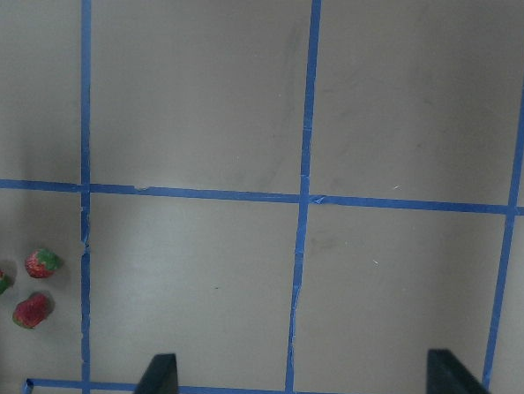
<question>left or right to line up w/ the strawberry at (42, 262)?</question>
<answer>Left</answer>
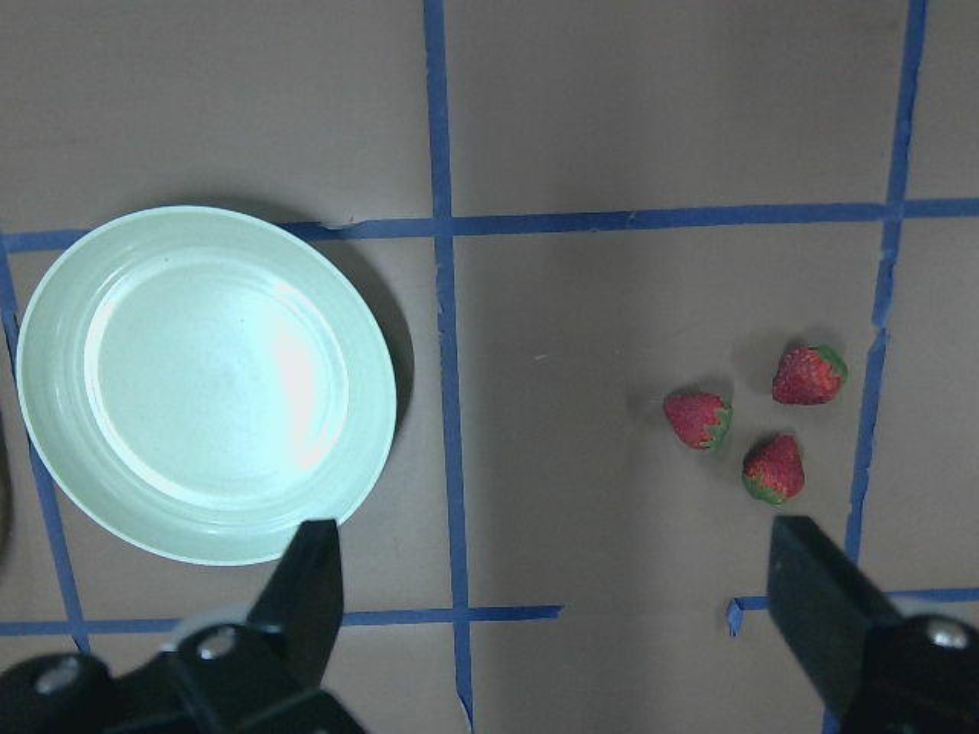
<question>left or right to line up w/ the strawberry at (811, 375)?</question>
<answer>Right</answer>
